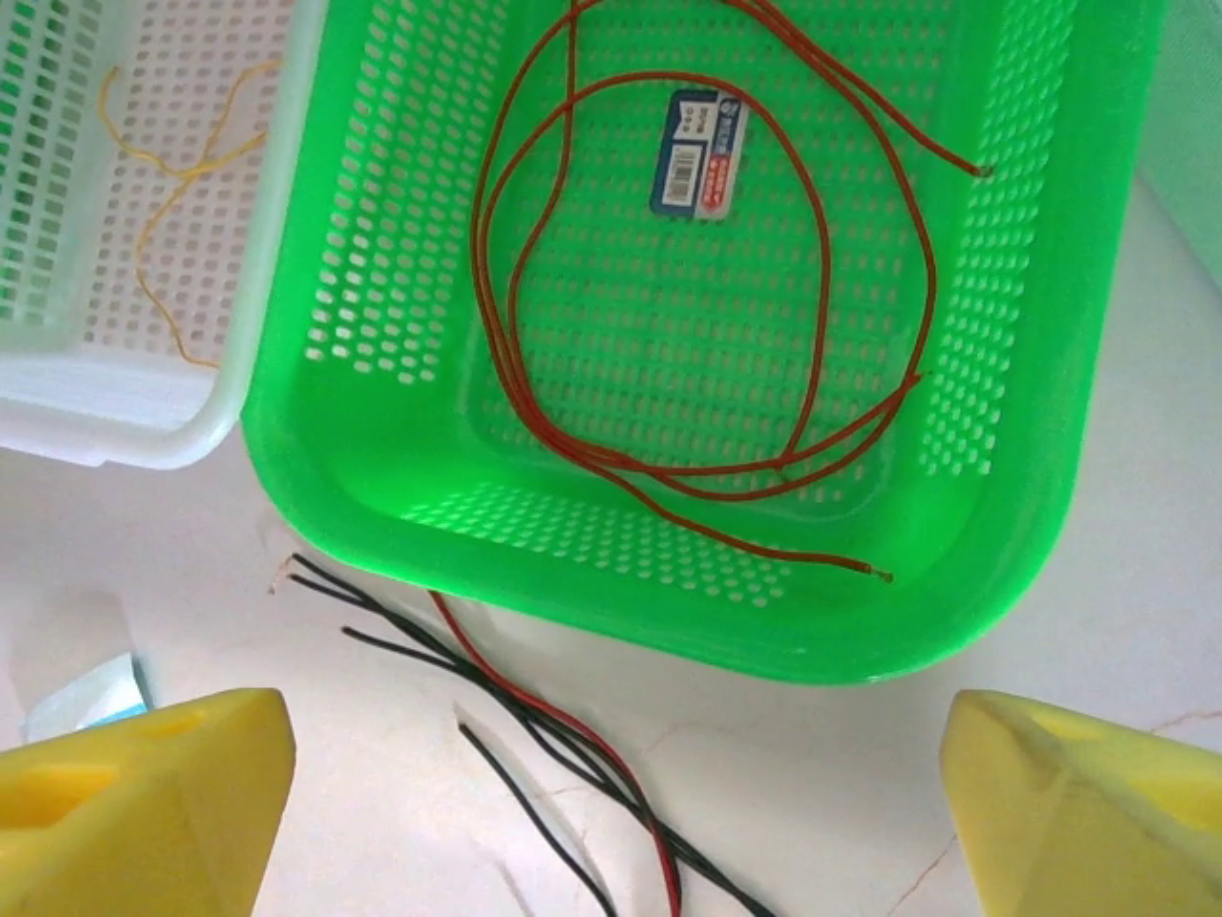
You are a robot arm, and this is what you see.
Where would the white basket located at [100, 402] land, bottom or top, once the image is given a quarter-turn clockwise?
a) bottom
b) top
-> b) top
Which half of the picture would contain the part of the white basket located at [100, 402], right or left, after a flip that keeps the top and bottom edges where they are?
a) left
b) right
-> b) right
